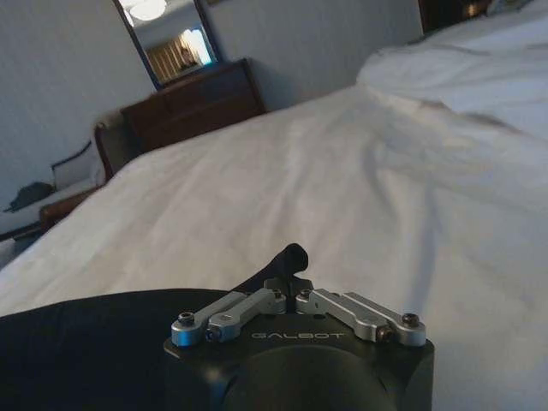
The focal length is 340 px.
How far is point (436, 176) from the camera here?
43.8 centimetres

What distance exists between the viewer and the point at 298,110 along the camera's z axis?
4.295 feet

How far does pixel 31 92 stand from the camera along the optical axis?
3.240m

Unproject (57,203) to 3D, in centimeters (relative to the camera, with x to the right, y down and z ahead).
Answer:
(-102.4, -2.4, 160.5)

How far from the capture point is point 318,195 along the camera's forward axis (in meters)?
0.489

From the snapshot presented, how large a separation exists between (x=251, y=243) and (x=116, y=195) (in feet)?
2.337

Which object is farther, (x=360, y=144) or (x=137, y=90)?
(x=137, y=90)

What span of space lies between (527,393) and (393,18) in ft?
11.322

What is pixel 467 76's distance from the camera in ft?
1.924

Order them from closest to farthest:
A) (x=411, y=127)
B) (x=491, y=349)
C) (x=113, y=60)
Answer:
(x=491, y=349) < (x=411, y=127) < (x=113, y=60)

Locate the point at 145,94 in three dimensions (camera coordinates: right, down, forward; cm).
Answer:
(-120.6, -110.6, 324.4)

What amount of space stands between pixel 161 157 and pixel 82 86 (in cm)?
257.8

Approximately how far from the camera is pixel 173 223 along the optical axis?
2.045ft

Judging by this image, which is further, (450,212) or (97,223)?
(97,223)

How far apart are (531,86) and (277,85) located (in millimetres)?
2979

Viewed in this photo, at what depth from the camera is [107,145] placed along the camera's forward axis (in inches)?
109.29

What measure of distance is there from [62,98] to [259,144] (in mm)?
3214

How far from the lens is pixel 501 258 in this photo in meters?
0.288

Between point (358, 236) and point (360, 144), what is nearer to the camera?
point (358, 236)

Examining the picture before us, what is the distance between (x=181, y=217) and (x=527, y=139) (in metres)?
0.550

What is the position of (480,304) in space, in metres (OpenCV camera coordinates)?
(0.161, 0.074, 0.254)

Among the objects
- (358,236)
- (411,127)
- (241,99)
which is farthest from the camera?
(241,99)

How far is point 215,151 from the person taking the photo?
3.378 ft
